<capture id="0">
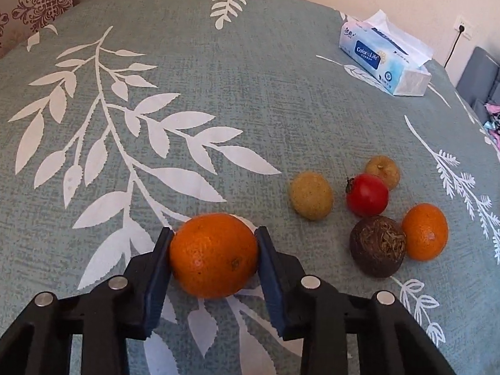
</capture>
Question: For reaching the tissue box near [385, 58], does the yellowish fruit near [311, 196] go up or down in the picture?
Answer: up

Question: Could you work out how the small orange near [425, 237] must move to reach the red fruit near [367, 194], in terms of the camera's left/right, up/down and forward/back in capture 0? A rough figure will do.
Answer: left 4 cm, up 3 cm, forward 2 cm

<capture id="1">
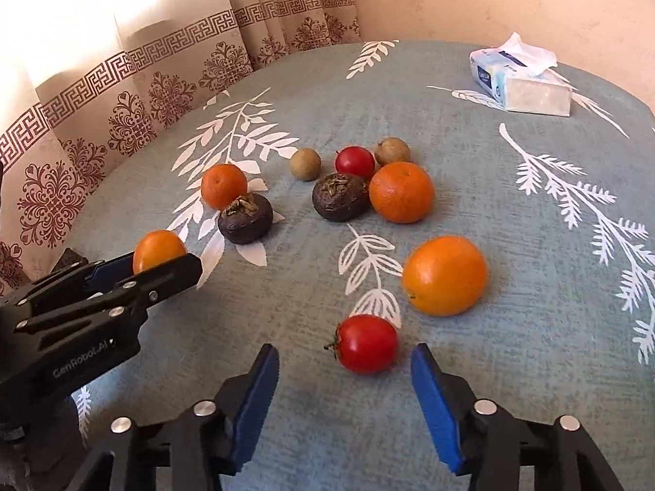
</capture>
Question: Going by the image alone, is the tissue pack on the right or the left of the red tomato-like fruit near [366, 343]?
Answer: right

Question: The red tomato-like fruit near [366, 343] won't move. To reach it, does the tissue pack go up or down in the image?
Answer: down

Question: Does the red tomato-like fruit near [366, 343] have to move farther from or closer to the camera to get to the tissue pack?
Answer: farther

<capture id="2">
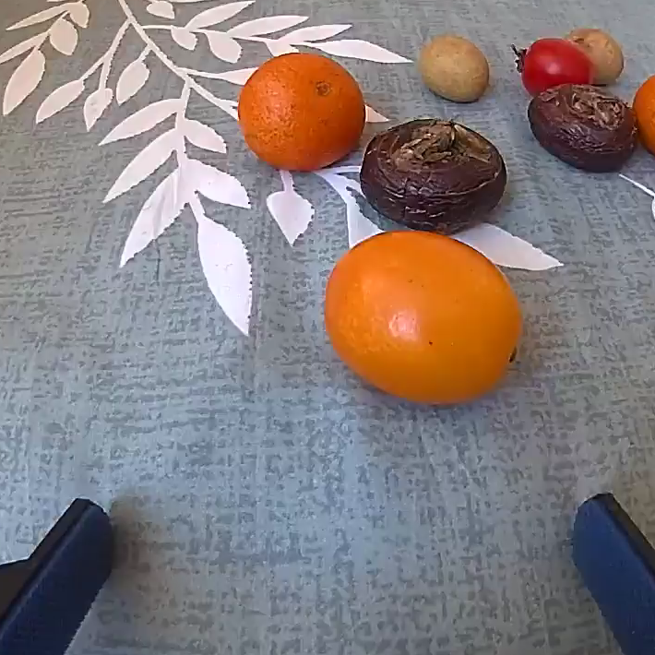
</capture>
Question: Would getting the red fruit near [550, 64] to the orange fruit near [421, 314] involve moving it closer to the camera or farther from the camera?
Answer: closer

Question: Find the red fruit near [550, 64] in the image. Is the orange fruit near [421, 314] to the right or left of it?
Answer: left

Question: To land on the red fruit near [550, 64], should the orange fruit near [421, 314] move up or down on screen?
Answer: up

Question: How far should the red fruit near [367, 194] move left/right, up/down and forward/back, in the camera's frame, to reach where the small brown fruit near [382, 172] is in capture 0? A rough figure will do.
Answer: right 2 cm, up 1 cm, forward 2 cm

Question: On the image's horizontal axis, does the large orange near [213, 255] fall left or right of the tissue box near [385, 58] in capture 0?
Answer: left

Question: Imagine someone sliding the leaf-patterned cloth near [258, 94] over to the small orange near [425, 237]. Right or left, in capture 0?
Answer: right

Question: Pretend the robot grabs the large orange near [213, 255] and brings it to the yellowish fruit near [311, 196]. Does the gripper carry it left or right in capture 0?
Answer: right

